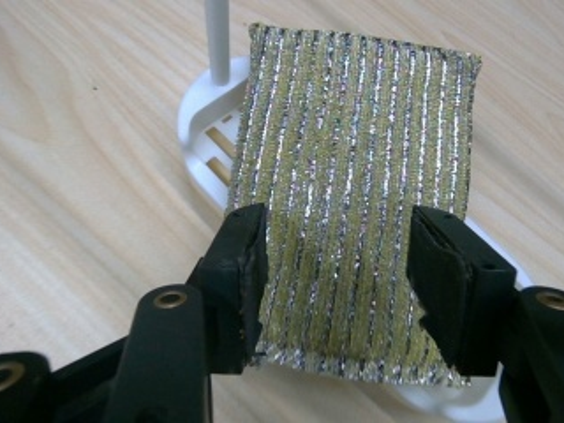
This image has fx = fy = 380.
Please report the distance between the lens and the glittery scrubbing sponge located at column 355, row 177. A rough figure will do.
10cm
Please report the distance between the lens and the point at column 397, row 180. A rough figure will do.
10cm
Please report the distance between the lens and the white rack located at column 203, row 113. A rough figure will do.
15cm
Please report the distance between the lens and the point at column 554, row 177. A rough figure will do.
19cm
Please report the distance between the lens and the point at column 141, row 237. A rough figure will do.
16cm
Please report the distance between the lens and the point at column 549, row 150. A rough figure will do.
19cm
